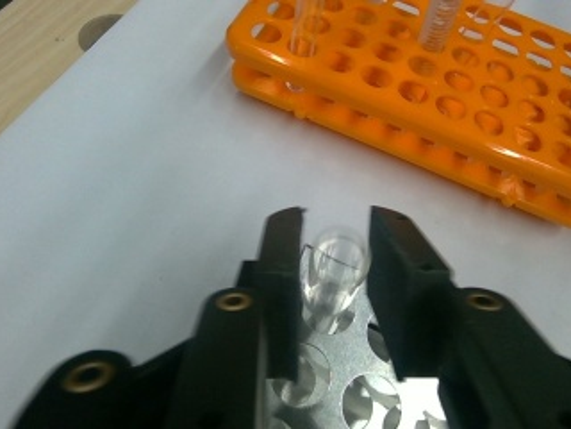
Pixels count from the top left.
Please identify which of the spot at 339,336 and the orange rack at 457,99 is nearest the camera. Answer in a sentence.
Comparing how far the spot at 339,336 and the orange rack at 457,99 are from the camera, the nearer is the spot at 339,336.
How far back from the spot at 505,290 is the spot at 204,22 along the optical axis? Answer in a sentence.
The depth of the spot at 204,22 exceeds that of the spot at 505,290 by 0.071 m.
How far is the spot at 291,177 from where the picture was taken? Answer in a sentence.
Seen from the camera, the spot at 291,177 lies at a depth of 0.237 m.
